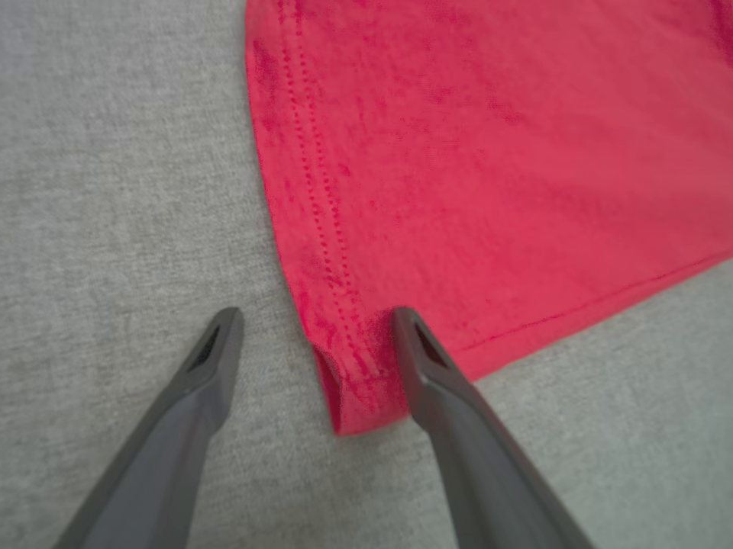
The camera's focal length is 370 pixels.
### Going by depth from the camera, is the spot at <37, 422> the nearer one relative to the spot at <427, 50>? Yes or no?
yes

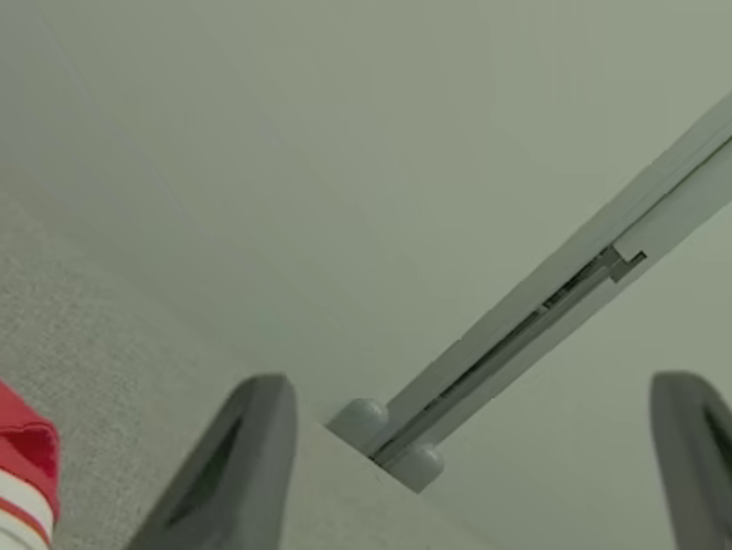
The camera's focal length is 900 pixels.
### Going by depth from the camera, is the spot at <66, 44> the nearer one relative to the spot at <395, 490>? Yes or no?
no

